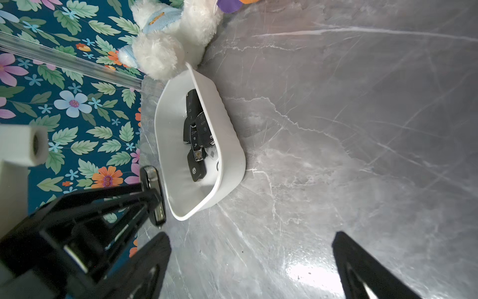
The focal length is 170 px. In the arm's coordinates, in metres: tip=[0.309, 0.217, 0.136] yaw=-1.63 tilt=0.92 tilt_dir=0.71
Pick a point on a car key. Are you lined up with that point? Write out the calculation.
Car key: pixel (206, 141)
Where the gripper would land if lowered straight down: (322, 208)
Gap right in the picture: about -0.161 m
Gap up in the picture: about 0.084 m
Picture right, in the arm's axes = (cos(yaw), sin(yaw)) = (cos(-1.63), sin(-1.63)) = (-0.059, -0.998)
Picture up, in the arm's axes = (-sin(yaw), cos(yaw)) = (0.998, -0.059)
Move = gap right * picture right + gap up * picture up = -0.161 * (-0.059, -0.998) + 0.084 * (0.998, -0.059) = (0.093, 0.156) m
Goal = tip + move = (0.309, 0.217) + (0.093, 0.156) = (0.402, 0.373) m
Length of the move = sqrt(0.093^2 + 0.156^2) = 0.182 m
Lined up (within 0.02 m)? 0.182 >= 0.02, so no
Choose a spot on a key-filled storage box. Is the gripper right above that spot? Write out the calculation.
Key-filled storage box: pixel (190, 195)
Where the gripper would land if lowered straight down: (322, 208)
Gap right in the picture: about -0.232 m
Gap up in the picture: about -0.006 m (measured parallel to the ground, though from here the point appears above the landing spot)
Picture right, in the arm's axes = (cos(yaw), sin(yaw)) = (cos(-1.63), sin(-1.63)) = (-0.059, -0.998)
Picture up, in the arm's axes = (-sin(yaw), cos(yaw)) = (0.998, -0.059)
Move = gap right * picture right + gap up * picture up = -0.232 * (-0.059, -0.998) + (-0.006) * (0.998, -0.059) = (0.008, 0.232) m
Goal = tip + move = (0.309, 0.217) + (0.008, 0.232) = (0.317, 0.449) m
Length of the move = sqrt(0.008^2 + 0.232^2) = 0.232 m
Lined up (within 0.02 m)? 0.232 >= 0.02, so no
